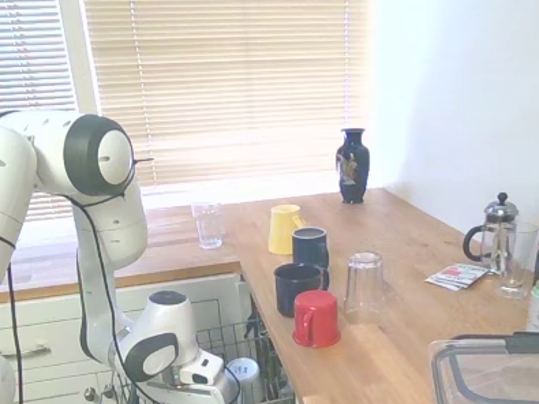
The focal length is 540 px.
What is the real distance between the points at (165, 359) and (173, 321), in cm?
7.2
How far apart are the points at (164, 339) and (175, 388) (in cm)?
18.5
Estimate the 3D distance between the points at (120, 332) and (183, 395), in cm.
21.3
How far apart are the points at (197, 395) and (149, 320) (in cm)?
21.0
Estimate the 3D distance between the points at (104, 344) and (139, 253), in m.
0.21
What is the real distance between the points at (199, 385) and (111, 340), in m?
0.20
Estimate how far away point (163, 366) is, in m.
0.93
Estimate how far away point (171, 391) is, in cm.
108.2
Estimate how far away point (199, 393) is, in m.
1.06
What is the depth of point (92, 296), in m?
0.92
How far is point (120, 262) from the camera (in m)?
0.83
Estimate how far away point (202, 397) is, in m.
1.07
